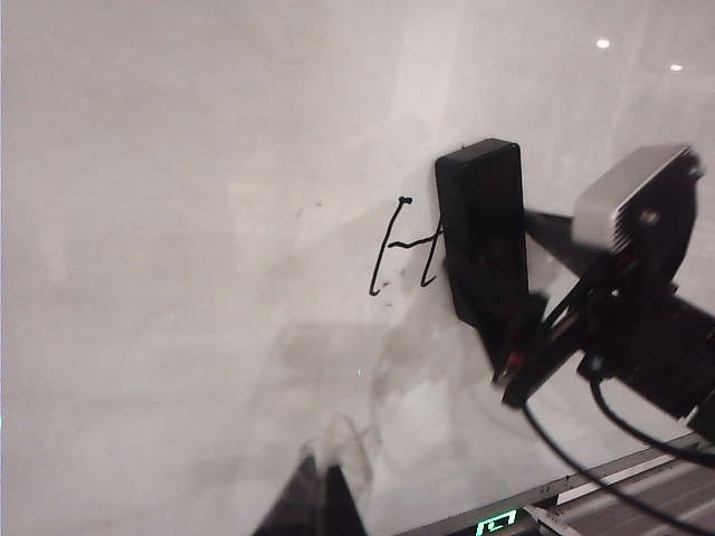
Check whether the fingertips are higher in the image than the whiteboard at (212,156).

no

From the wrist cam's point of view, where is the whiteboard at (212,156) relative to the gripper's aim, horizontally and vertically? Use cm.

7.2 to the left, then 0.3 up

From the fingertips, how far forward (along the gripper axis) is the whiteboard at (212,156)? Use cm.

19.3

